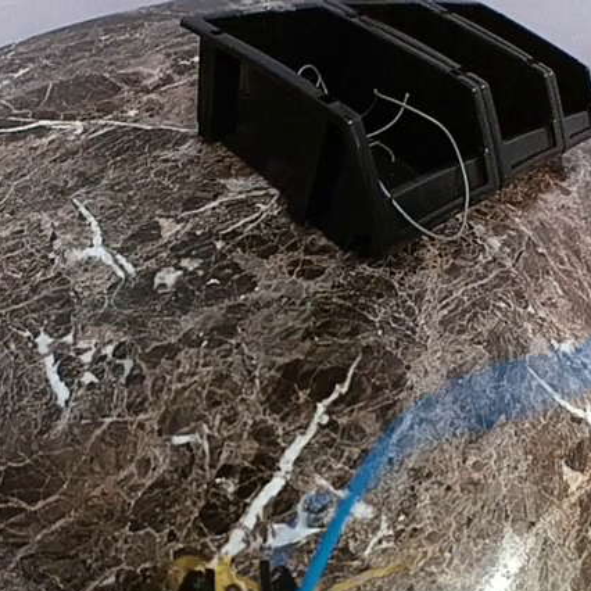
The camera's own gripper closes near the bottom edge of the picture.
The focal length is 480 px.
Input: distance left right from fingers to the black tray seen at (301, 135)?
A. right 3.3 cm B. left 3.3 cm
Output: A.
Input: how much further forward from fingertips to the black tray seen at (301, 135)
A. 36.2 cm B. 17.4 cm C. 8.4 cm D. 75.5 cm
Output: B.
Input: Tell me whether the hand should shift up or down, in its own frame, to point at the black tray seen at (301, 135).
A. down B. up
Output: B.
